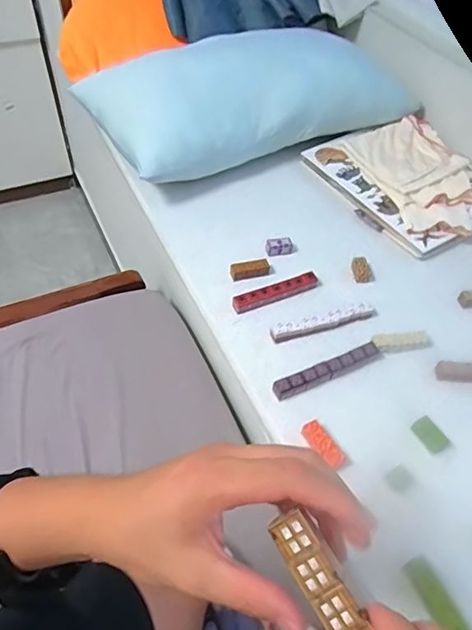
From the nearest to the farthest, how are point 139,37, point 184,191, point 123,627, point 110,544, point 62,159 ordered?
point 110,544 → point 123,627 → point 184,191 → point 139,37 → point 62,159

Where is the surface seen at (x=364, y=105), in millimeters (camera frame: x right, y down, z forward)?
(277, -450, 1038)

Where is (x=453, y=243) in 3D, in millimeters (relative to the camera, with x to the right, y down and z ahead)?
(401, -133, 889)

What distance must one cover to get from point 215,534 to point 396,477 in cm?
39.3

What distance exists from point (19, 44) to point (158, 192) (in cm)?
123.7

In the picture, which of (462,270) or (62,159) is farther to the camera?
(62,159)

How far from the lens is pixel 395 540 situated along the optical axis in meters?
0.543

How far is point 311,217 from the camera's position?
89.4 centimetres

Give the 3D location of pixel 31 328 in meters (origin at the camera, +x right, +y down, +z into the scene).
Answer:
(-0.444, 0.029, 1.049)

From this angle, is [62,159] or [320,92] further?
[62,159]

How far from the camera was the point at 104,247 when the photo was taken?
202.9 centimetres

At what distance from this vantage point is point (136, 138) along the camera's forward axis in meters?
0.946

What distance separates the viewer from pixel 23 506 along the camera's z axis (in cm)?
30.9

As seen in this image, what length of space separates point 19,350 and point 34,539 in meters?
0.776

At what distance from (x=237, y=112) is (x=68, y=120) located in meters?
1.428

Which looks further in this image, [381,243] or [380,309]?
[381,243]

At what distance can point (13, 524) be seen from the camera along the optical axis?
30.5 cm

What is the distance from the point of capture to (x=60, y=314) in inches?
42.68

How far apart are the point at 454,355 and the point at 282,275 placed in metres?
0.296

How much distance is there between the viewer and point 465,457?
607 mm

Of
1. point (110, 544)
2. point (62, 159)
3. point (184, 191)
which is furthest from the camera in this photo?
point (62, 159)

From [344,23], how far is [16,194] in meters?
1.633

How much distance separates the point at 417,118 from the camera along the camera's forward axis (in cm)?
106.7
